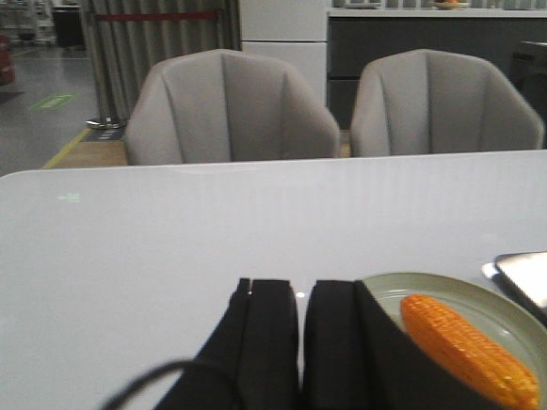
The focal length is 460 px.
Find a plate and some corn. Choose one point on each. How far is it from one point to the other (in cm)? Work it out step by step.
Plate: at (536, 351), depth ~ 39.1 cm
Corn: at (467, 349), depth ~ 35.7 cm
Difference in the image plane ~ 7.0 cm
Depth difference = 39.1 - 35.7 = 3.4 cm
Straight-line distance = sqrt(difference in the image plane**2 + depth difference**2) = sqrt(7.0**2 + 3.4**2) = 7.8 cm
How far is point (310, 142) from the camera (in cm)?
110.8
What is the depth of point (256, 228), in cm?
64.4
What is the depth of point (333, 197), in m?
0.75
